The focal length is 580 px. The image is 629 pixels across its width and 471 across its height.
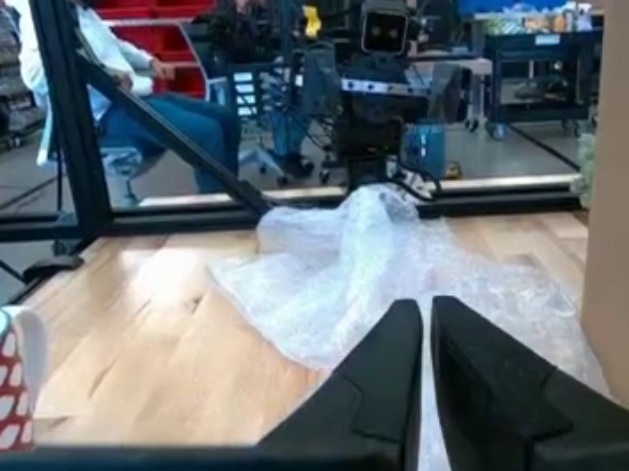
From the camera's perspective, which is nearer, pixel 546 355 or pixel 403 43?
pixel 546 355

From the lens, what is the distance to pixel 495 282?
0.551m

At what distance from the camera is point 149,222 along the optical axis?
78.3 centimetres

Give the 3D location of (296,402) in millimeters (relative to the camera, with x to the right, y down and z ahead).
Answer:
(-11, 118, 409)

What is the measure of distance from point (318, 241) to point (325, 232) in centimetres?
1.3

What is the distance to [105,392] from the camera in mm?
445

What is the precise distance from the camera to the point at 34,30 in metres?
0.694

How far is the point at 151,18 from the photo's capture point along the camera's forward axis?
3.836 m

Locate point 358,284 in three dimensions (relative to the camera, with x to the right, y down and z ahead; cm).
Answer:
(4.4, 4.7, 55.5)

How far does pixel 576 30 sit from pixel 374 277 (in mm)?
3493

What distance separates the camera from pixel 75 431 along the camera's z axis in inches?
15.94

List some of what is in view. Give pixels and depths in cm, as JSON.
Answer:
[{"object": "table", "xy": [146, 339], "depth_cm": 51.7}]

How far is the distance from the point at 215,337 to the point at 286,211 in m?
0.197

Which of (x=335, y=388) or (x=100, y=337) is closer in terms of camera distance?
(x=335, y=388)

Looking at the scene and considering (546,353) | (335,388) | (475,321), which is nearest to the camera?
(335,388)

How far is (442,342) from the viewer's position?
0.088 m

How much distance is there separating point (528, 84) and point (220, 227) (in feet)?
10.950

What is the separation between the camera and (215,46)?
2378 mm
